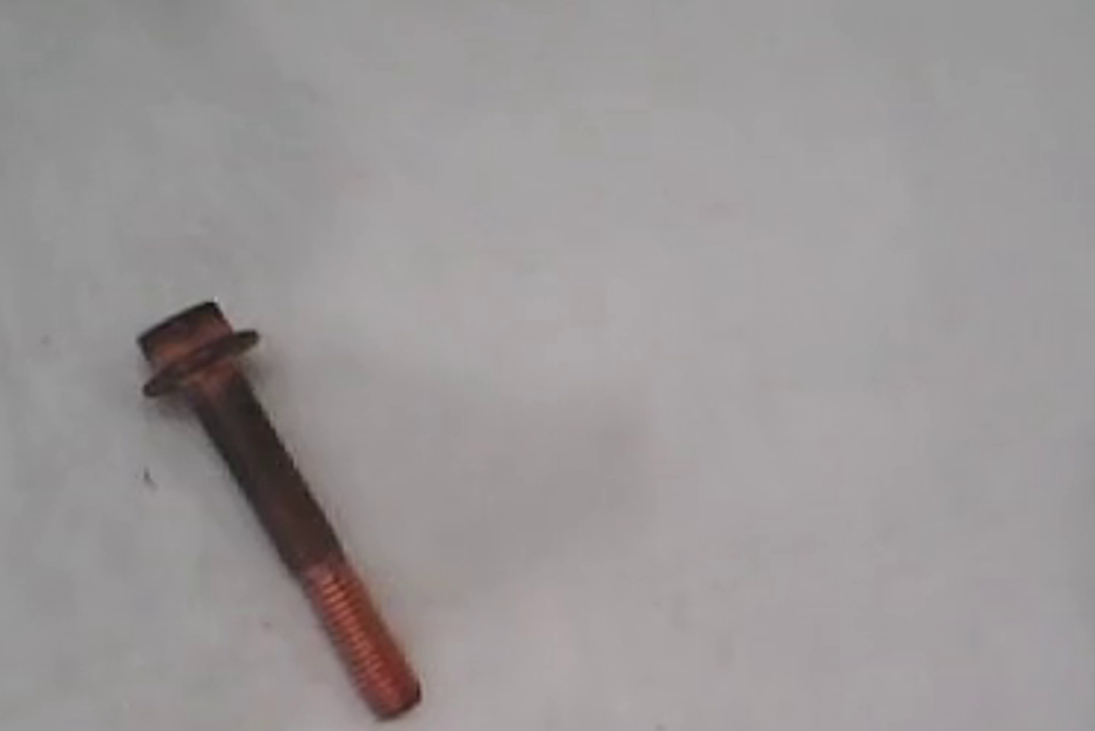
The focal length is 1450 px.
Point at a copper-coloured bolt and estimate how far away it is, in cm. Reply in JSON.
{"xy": [274, 506], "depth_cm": 23.8}
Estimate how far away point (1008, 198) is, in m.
0.34
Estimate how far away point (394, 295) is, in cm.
26.3
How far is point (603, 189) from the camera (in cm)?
28.6
